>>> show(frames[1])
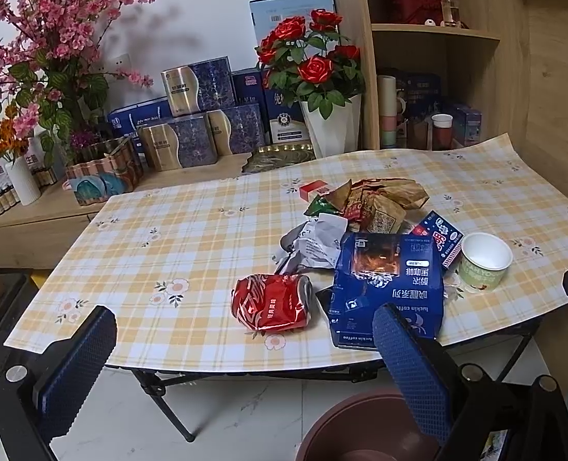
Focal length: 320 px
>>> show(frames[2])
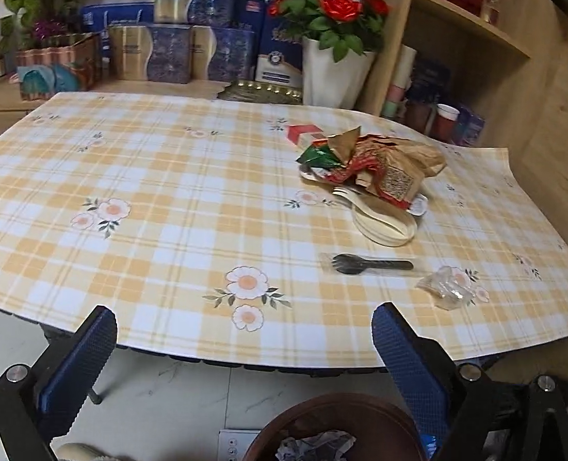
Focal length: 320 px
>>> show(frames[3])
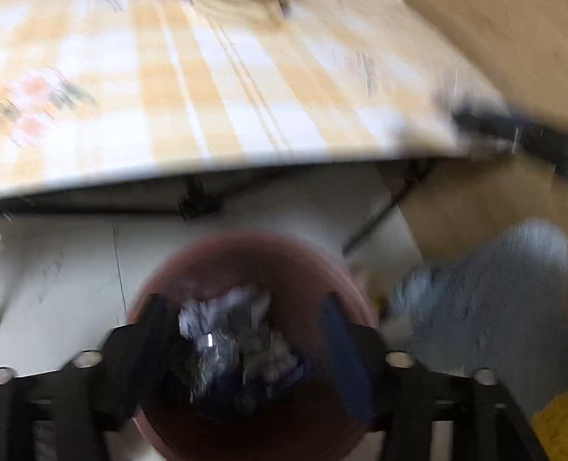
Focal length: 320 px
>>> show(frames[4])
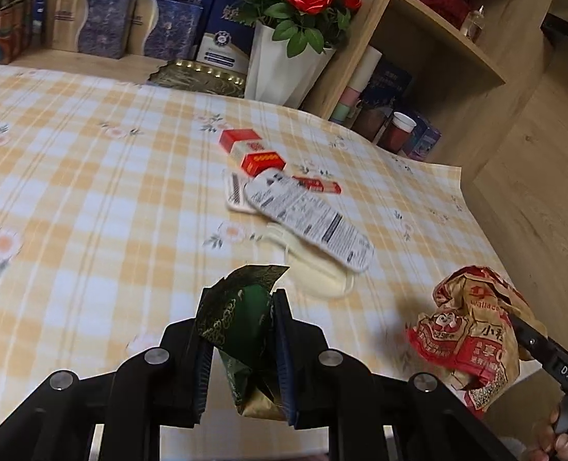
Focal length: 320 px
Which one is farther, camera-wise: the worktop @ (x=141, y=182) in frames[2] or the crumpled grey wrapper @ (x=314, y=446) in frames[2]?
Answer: Between the crumpled grey wrapper @ (x=314, y=446) in frames[2] and the worktop @ (x=141, y=182) in frames[2], the one that lies farther from the camera is the crumpled grey wrapper.
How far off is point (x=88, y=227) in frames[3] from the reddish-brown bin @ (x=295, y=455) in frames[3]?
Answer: The estimated distance from point (x=88, y=227) in frames[3] to the reddish-brown bin @ (x=295, y=455) in frames[3] is 582 millimeters.
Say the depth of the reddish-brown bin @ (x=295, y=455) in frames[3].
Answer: The distance between the camera and the reddish-brown bin @ (x=295, y=455) in frames[3] comes out to 265 millimeters.
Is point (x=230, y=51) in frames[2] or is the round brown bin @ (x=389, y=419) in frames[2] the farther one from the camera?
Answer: Given point (x=230, y=51) in frames[2] and the round brown bin @ (x=389, y=419) in frames[2], the farther one from the lens is point (x=230, y=51) in frames[2].
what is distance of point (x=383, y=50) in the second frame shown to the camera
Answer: Point (x=383, y=50) in the second frame shown appears at a camera distance of 618 millimeters.
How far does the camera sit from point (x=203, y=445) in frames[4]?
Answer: Looking through the camera, point (x=203, y=445) in frames[4] is about 187 millimeters away.
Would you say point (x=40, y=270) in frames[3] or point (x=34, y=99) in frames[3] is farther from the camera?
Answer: As for point (x=40, y=270) in frames[3] and point (x=34, y=99) in frames[3], the farther away is point (x=40, y=270) in frames[3].
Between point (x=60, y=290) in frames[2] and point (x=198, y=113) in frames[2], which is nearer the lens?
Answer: Of the two, point (x=198, y=113) in frames[2] and point (x=60, y=290) in frames[2], the one nearest the camera is point (x=60, y=290) in frames[2].
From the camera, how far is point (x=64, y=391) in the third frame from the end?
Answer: Measured from the camera, point (x=64, y=391) in the third frame from the end is 60 millimeters away.
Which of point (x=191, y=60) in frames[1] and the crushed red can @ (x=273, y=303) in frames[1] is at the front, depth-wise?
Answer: In the depth comparison of point (x=191, y=60) in frames[1] and the crushed red can @ (x=273, y=303) in frames[1], the closer one is the crushed red can @ (x=273, y=303) in frames[1].
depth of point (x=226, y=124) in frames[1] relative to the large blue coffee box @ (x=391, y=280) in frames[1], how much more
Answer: The range offset of point (x=226, y=124) in frames[1] beyond the large blue coffee box @ (x=391, y=280) in frames[1] is 577 millimeters.
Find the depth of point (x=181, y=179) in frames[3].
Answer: Point (x=181, y=179) in frames[3] is at a depth of 154 millimeters.
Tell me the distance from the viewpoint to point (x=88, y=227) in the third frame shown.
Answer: From the lens, point (x=88, y=227) in the third frame shown is about 581 millimeters away.
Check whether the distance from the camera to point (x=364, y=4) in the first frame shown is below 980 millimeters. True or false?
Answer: true
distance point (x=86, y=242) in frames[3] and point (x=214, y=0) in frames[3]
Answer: In the real scene, point (x=86, y=242) in frames[3] and point (x=214, y=0) in frames[3] are separated by 534 millimeters, point to point.
